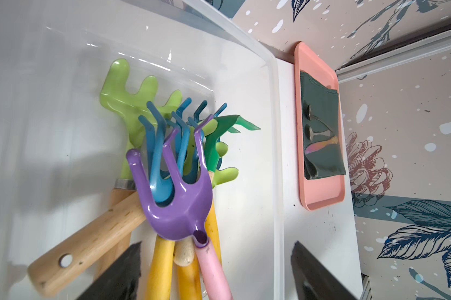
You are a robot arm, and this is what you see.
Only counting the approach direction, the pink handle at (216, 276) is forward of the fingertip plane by four centimetres.
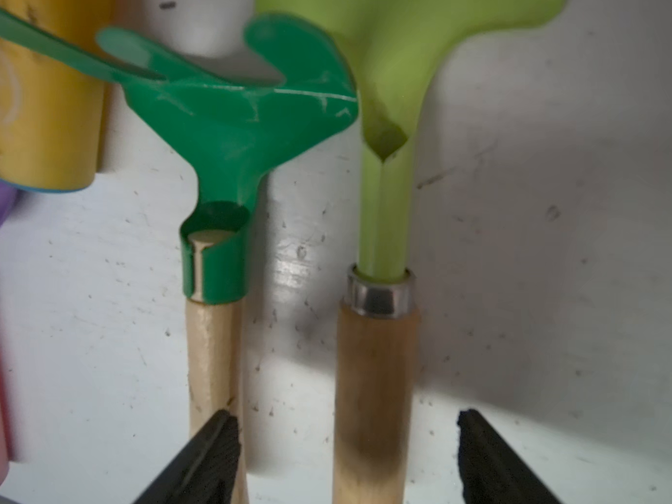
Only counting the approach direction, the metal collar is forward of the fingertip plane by one centimetre.
